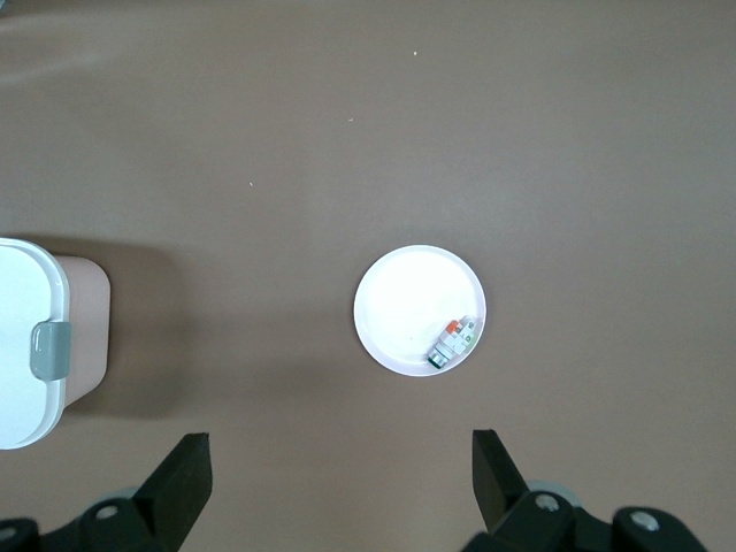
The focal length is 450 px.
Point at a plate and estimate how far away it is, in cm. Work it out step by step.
Position in the image: (420, 288)
Edges: (354, 311), (485, 311)
Apparent size = 485 − 354 = 131 px
Physical size ≈ 18.4 cm
Depth = focal length × physical size ÷ apparent size = 450 × 18.4 ÷ 131 = 63.2 cm
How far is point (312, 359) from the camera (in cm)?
64.5
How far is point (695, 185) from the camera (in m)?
0.63
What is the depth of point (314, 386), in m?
0.65
